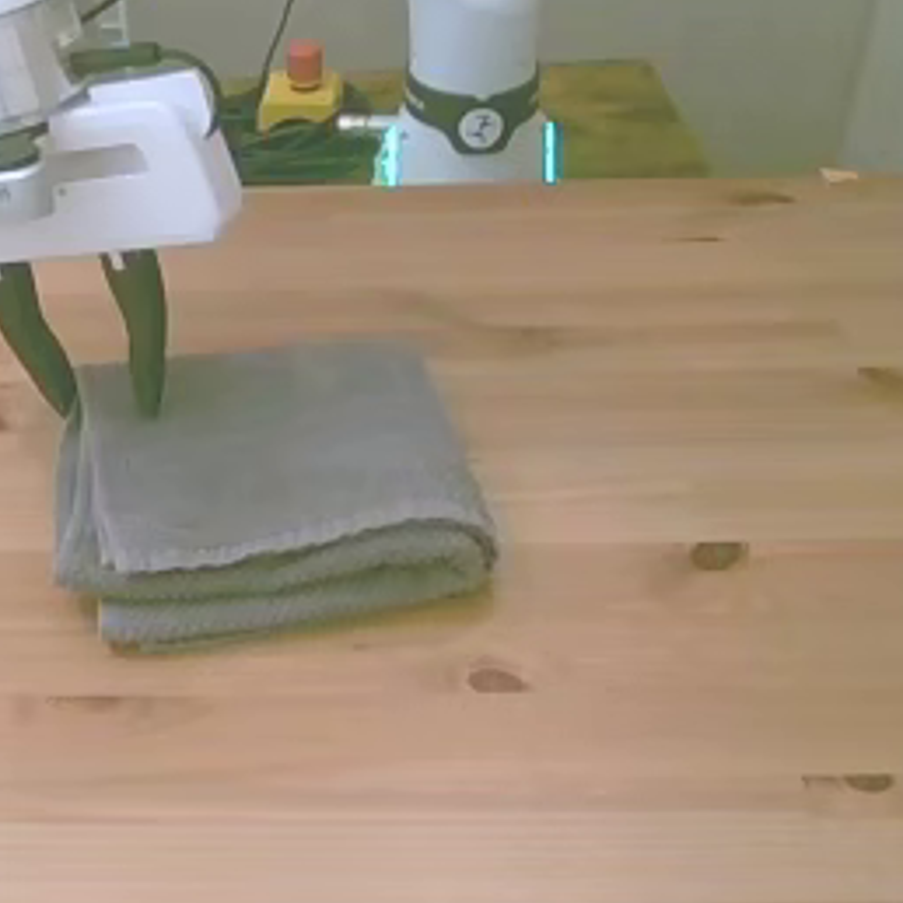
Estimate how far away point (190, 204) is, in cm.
63.9
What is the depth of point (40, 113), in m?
0.643
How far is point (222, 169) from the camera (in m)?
0.648
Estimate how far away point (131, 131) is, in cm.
63.1
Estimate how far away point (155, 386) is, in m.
0.715
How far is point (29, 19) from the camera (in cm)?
61.6
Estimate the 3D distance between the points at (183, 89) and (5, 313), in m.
0.167
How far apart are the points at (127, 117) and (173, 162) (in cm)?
2.9
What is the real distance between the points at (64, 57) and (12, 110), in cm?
3.5
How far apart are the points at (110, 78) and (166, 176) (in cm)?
5.3
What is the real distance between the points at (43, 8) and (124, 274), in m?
0.136
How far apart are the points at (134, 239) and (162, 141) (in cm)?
5.6
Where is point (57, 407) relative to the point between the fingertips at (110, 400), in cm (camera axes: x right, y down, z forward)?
-2.8, 0.4, -0.2
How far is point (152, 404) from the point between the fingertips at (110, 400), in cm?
3.4
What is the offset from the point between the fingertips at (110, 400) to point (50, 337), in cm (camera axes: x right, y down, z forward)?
-3.1, -3.4, -0.3
